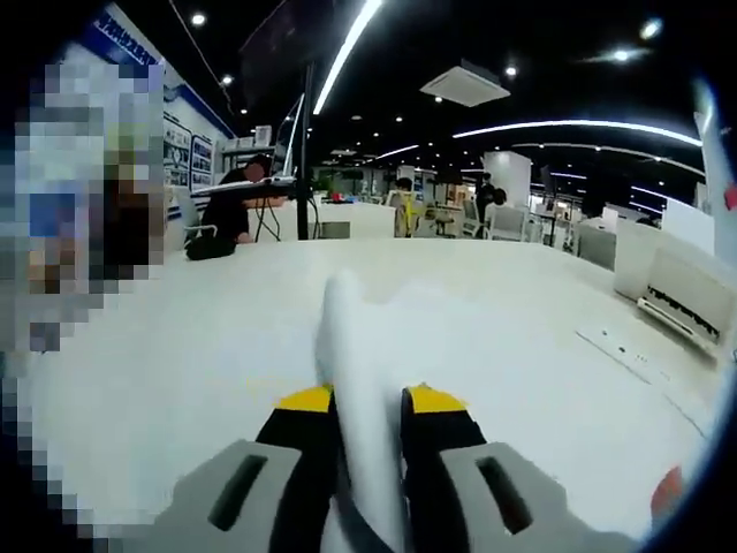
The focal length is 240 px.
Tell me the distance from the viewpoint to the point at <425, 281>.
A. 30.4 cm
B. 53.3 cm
A. 30.4 cm
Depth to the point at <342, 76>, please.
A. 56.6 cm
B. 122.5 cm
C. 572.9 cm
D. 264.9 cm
D. 264.9 cm
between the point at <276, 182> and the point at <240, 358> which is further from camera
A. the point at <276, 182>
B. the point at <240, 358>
A. the point at <276, 182>
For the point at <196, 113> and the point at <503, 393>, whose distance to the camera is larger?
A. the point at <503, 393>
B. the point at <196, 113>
B. the point at <196, 113>
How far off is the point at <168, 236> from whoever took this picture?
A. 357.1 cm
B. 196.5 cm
B. 196.5 cm
